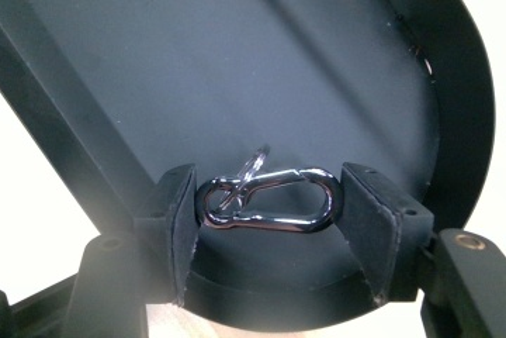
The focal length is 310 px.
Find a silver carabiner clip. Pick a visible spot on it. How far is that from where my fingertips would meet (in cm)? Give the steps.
Where the fingertips would meet: at (265, 186), depth: about 11.2 cm
Silver carabiner clip: at (241, 186), depth: about 9.7 cm
Forward = object depth - fingertip depth = 9.7 - 11.2 = -1.5 cm
Right of the fingertips: about -0.9 cm
Down from the fingertips: about -0.1 cm
Straight-line distance = sqrt(forward^2 + right^2 + down^2) = sqrt((-1.5)^2 + (-0.9)^2 + (-0.1)^2) = 1.8 cm
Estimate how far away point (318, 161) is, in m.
0.14
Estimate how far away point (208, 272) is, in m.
0.14
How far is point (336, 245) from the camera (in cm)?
13.8
